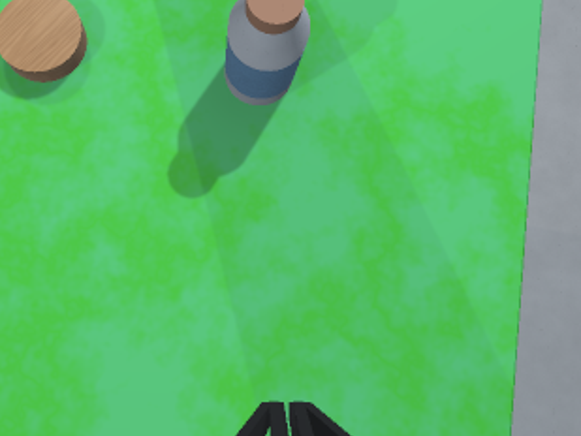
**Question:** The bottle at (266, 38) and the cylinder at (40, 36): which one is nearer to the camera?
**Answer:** Looks like the bottle.

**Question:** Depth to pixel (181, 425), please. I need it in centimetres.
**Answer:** 39 cm.

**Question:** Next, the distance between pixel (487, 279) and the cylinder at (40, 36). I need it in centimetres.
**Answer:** Just about 33 cm.

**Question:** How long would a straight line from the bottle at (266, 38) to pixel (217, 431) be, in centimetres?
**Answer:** Looks like 23 cm.

